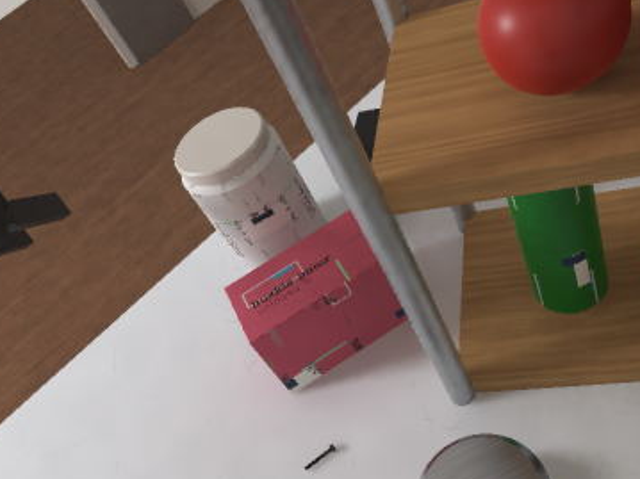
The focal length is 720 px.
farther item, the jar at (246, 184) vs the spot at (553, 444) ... The jar at (246, 184).
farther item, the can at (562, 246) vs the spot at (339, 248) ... The spot at (339, 248).
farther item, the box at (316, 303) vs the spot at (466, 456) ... The box at (316, 303).
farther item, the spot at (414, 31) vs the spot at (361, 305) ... The spot at (361, 305).
